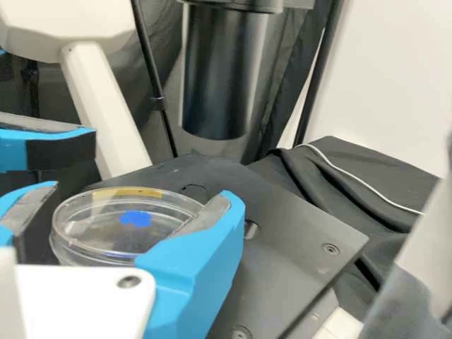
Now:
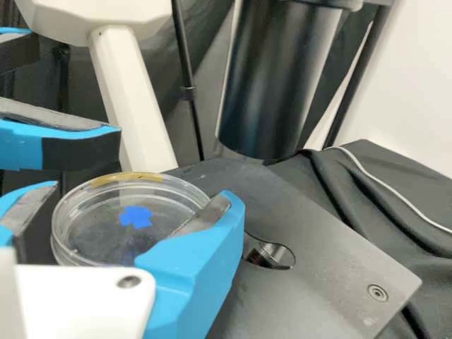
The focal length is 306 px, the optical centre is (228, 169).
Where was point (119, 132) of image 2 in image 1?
[94, 132]
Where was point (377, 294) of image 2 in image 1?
[330, 250]
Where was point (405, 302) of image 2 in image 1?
[355, 255]
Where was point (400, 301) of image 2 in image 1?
[349, 253]
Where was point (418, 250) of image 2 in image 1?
[384, 229]
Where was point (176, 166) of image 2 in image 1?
[150, 164]
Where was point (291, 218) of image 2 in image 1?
[256, 198]
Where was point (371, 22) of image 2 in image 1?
[324, 29]
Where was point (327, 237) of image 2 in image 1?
[288, 211]
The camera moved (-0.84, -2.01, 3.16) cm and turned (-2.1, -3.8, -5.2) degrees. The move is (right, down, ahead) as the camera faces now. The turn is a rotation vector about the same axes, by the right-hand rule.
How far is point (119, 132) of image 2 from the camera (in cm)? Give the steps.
In image 1: (94, 132)
Lens distortion: small
Corrected for the turn = (94, 132) rotated by (2.1, 3.8, 5.2) degrees = (121, 111)
Parallax in y = 111 - 132 = -21 px
Pixels from centre = 111 - 169 = -58 px
Depth = (focal length * move down - pixels from centre * move ahead) / parallax = (306 * (-2.01) - (-58) * 3.16) / (-21) = (-615.06 - (-183.28)) / (-21) = -431.78 / (-21) = 20.6 cm
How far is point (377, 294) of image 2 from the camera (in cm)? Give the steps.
In image 1: (330, 250)
Lens distortion: small
Corrected for the turn = (330, 250) rotated by (2.1, 3.8, 5.2) degrees = (344, 250)
Parallax in y = 250 - 294 = -44 px
Pixels from centre = 250 - 169 = 81 px
Depth = (focal length * move down - pixels from centre * move ahead) / parallax = (306 * (-2.01) - 81 * 3.16) / (-44) = (-615.06 - 255.96) / (-44) = -871.02 / (-44) = 19.8 cm
